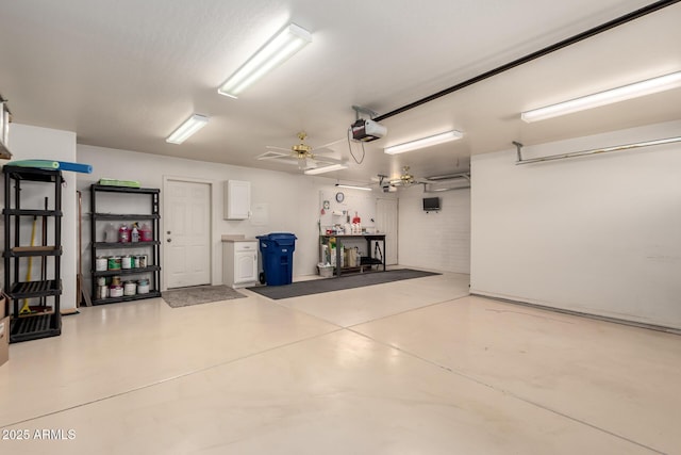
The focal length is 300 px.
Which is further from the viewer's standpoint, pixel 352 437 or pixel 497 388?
pixel 497 388

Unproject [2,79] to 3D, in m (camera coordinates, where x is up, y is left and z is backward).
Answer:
(1.31, 3.00, -2.67)

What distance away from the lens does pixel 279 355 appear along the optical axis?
2822 mm

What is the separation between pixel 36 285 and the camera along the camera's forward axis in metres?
3.48

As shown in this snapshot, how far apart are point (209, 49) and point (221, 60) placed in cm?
16

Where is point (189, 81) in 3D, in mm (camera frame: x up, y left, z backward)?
(1325, 1369, -2740)

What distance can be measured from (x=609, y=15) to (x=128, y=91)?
3892 millimetres

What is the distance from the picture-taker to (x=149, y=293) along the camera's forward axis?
5.09m

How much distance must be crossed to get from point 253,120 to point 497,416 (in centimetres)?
374

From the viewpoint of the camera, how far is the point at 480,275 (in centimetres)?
541

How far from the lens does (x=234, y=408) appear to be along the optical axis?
6.56 ft

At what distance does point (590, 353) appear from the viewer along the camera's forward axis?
2.97 metres

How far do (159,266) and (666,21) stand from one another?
6336 millimetres

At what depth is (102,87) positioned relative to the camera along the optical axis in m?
2.88

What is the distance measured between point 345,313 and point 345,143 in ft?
8.45

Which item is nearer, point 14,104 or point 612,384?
point 612,384

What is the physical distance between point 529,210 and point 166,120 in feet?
17.8

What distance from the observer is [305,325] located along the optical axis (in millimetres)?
3693

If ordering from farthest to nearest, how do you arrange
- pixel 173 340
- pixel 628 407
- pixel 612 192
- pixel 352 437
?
pixel 612 192 > pixel 173 340 > pixel 628 407 > pixel 352 437

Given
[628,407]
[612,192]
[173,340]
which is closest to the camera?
[628,407]

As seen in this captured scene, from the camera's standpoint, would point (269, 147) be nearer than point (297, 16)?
No

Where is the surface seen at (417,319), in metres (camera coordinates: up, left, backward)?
(-1.21, -1.02, -3.99)

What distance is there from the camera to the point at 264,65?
2295 mm
